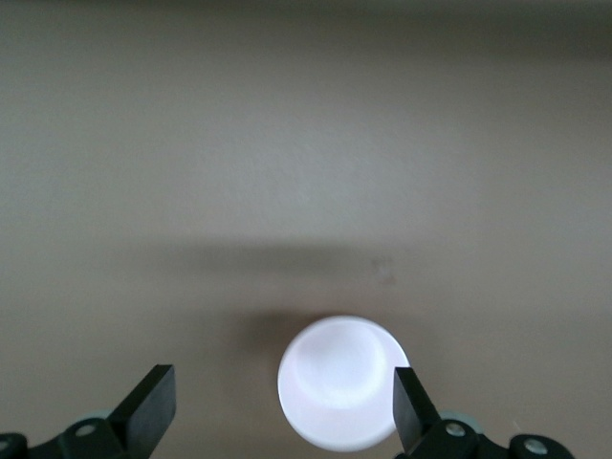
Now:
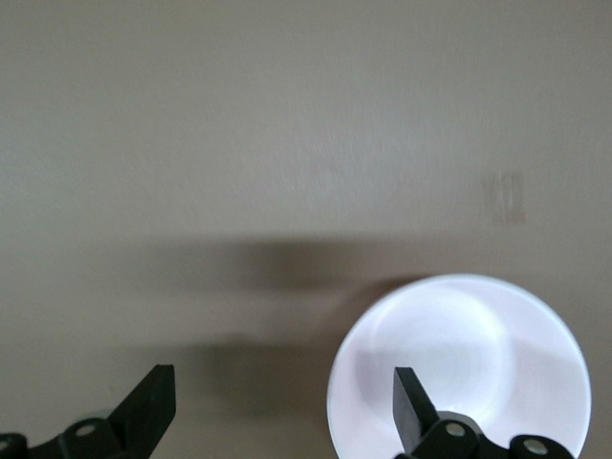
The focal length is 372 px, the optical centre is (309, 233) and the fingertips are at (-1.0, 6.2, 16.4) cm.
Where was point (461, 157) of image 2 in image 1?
[360, 246]
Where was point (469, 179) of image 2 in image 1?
[364, 258]
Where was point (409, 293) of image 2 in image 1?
[329, 324]
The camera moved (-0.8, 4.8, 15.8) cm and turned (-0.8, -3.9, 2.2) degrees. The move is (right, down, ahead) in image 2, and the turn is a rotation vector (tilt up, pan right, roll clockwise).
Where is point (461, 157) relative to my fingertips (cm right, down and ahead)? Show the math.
Match in image 1: (360, 246)
Lens distortion: small
Corrected for the turn = (360, 246) rotated by (0.8, 3.9, -2.2) degrees = (386, 238)
Shift in y = 238 - 157 = 81 px
Pixels from centre = 238 - 233 = 5 px
Depth = (focal length * move down - pixels from centre * move ahead) / shift = (372 * 4.8 - 5 * 15.8) / 81 = (1785.6 - 79) / 81 = 1706.6 / 81 = 21.1 cm
Right of the camera = (x - centre x) * depth / focal length = (461 - 309) * 21.1 / 372 = 8.6 cm
Down from the camera = (y - centre y) * depth / focal length = (157 - 233) * 21.1 / 372 = -4.3 cm
Offset = (right, down, depth) - fingertips = (8.6, -4.3, 21.1) - (-1.0, 6.2, 16.4) = (9.6, -10.5, 4.7) cm
Between the fingers? no
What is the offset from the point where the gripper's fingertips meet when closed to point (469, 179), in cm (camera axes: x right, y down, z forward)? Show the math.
Match in image 1: (364, 258)
Lens distortion: small
Corrected for the turn = (364, 258) rotated by (0.8, 3.9, -2.2) degrees = (391, 250)
Shift in x = 391 - 469 = -78 px
Pixels from centre = 391 - 309 = 82 px
Depth = (focal length * move right - pixels from centre * move ahead) / shift = (372 * (-0.8) - 82 * 15.8) / (-78) = (-297.6 - 1295.6) / (-78) = -1593.2 / (-78) = 20.4 cm
Right of the camera = (x - centre x) * depth / focal length = (469 - 309) * 20.4 / 372 = 8.8 cm
Down from the camera = (y - centre y) * depth / focal length = (179 - 233) * 20.4 / 372 = -3.0 cm
Offset = (right, down, depth) - fingertips = (8.8, -3.0, 20.4) - (-1.0, 6.2, 16.4) = (9.8, -9.2, 4.0) cm
Between the fingers? no
